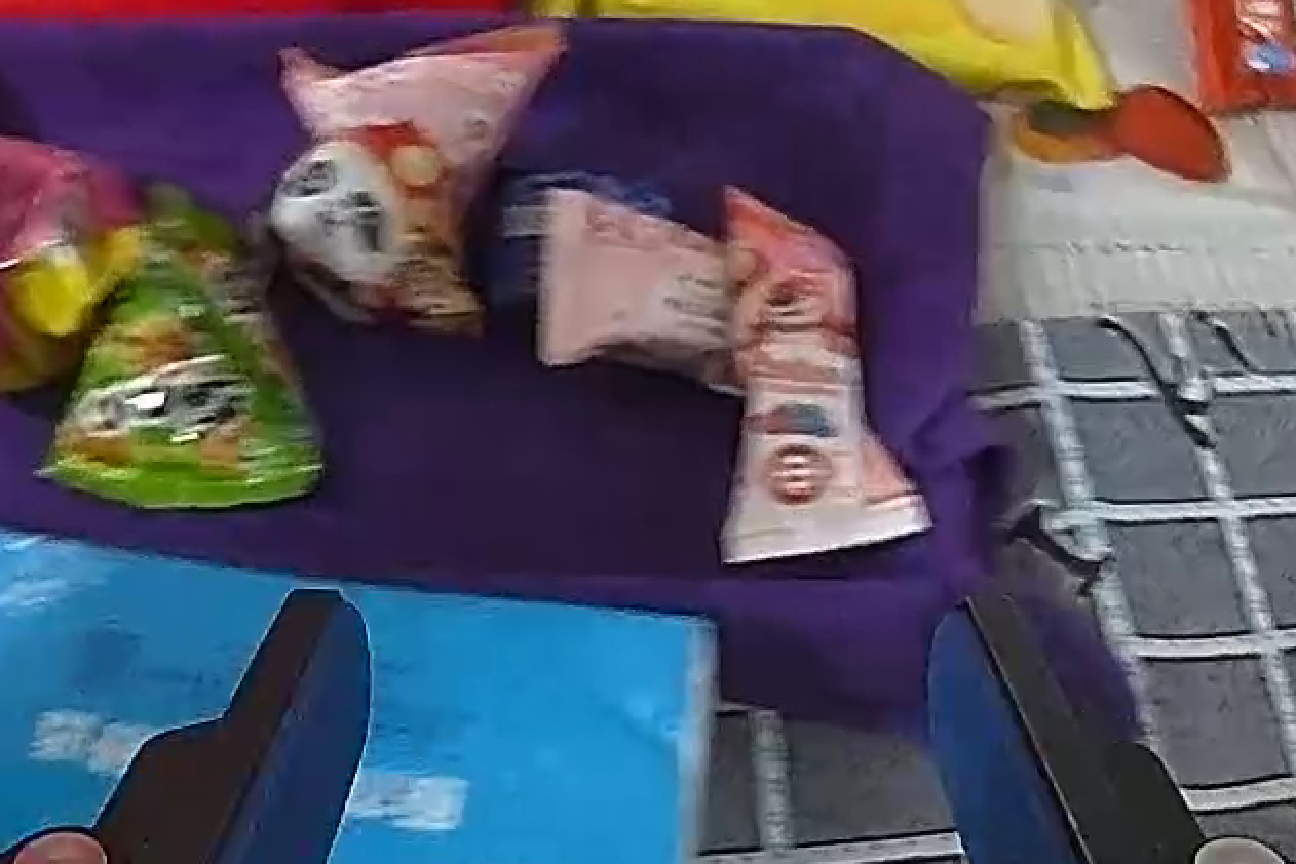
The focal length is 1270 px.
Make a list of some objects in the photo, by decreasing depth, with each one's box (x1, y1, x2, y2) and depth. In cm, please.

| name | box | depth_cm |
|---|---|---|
| pink snack package | [536, 187, 737, 392] | 32.3 |
| red snack package | [267, 23, 561, 332] | 32.2 |
| green snack bag | [43, 189, 322, 509] | 29.3 |
| pink snack package | [721, 189, 930, 564] | 26.3 |

